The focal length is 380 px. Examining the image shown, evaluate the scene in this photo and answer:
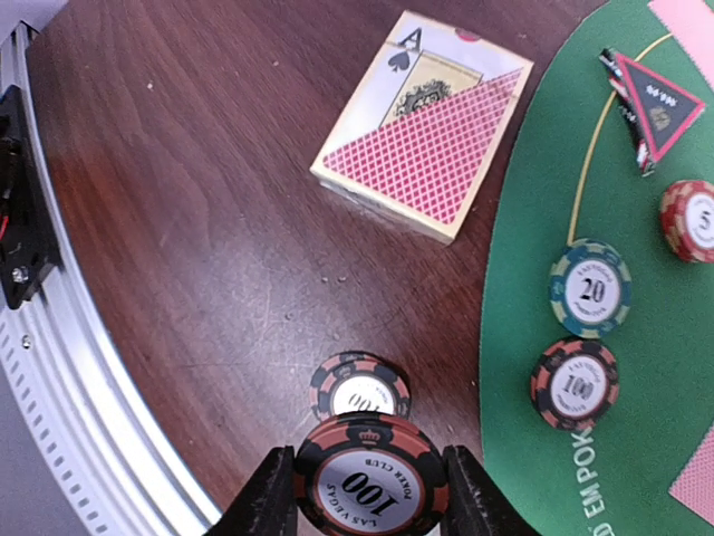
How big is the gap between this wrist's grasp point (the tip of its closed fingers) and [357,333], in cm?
7.5

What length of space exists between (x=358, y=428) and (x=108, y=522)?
0.233 metres

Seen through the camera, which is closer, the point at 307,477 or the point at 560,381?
the point at 307,477

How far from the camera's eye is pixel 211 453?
0.553ft

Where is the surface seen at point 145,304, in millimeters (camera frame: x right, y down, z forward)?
(-116, 21, 179)

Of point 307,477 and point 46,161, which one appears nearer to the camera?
point 307,477

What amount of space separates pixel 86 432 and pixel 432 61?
0.284 meters

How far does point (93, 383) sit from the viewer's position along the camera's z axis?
0.595 feet

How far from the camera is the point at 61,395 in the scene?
18.3cm

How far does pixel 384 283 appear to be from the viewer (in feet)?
0.535

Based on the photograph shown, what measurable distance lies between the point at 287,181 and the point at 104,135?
139 mm

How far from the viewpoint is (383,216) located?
0.542ft

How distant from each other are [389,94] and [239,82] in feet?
0.294

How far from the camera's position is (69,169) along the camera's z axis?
19.7 centimetres

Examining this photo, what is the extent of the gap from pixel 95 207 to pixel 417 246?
0.627 ft

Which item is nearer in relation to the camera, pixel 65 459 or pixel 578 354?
pixel 578 354

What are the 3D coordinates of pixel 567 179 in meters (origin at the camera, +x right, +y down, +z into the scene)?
(0.093, -0.039, 0.152)

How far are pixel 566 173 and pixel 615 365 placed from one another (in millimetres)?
88

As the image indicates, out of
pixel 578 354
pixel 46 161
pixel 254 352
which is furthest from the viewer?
pixel 46 161

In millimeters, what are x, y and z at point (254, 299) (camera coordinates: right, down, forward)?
(-50, 16, 171)

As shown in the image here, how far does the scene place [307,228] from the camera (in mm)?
170

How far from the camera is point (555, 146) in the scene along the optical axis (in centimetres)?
15.4

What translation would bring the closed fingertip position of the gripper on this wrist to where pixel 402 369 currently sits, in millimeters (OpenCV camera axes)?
(15, -10, 67)

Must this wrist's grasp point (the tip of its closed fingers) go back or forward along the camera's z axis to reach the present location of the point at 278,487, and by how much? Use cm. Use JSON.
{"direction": "back", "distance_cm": 2.2}

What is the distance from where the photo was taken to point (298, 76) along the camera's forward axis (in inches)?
6.95

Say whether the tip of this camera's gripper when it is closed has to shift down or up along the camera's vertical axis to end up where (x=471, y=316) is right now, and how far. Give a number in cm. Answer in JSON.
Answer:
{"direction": "up", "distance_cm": 3.3}

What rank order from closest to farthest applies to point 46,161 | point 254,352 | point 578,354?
point 578,354, point 254,352, point 46,161
